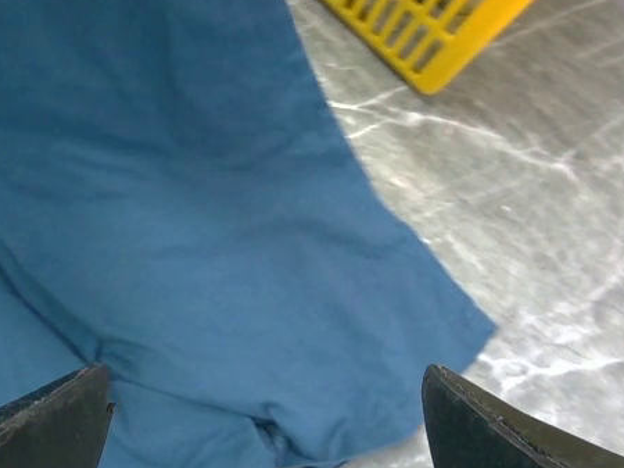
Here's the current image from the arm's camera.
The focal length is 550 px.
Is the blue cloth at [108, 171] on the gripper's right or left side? Left
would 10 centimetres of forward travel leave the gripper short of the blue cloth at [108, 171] Yes
